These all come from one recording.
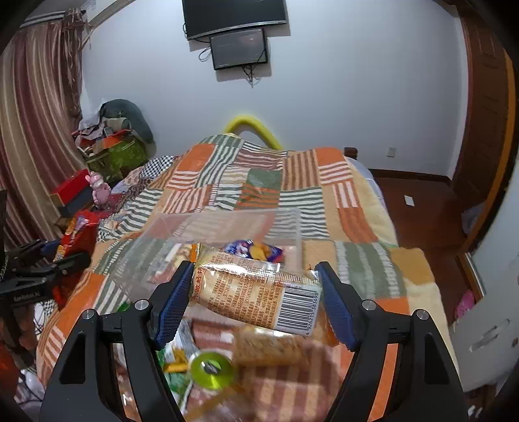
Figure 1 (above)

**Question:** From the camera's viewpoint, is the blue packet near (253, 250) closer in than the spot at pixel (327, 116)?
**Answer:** Yes.

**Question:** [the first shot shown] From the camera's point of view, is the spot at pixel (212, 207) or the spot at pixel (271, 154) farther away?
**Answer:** spot at pixel (271, 154)

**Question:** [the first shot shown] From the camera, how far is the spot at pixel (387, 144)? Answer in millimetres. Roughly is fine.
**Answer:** 1352

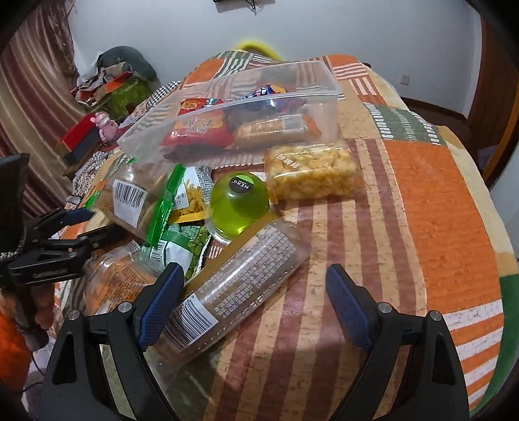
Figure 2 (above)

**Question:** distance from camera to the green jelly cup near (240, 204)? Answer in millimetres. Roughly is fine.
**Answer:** 134

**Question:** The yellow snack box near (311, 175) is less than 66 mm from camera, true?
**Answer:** No.

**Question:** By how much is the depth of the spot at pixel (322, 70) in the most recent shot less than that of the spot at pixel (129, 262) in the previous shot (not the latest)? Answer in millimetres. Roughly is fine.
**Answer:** 155

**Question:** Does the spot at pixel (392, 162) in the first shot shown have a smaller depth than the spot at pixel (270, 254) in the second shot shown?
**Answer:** No.

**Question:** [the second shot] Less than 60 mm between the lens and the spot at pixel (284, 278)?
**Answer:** No.

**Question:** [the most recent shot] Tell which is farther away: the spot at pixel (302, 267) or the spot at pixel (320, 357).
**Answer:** spot at pixel (302, 267)

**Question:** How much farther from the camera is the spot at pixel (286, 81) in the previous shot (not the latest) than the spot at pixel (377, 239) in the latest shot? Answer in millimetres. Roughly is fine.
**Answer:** 1086

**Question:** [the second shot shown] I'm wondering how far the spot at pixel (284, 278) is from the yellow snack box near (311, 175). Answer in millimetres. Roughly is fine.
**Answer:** 78

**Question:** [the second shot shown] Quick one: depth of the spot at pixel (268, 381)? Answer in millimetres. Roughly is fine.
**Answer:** 81

